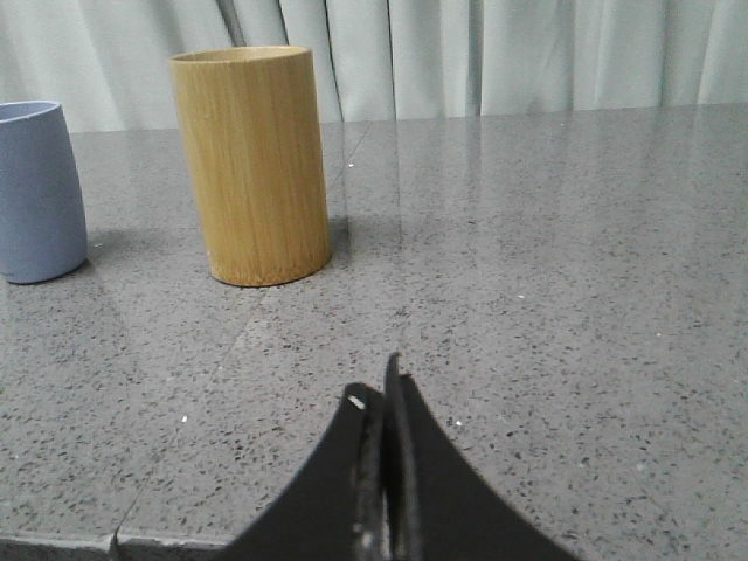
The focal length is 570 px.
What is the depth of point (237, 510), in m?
0.201
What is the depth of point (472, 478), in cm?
7.8
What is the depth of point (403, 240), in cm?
40.2
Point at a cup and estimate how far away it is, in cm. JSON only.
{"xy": [42, 219], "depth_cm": 36.2}
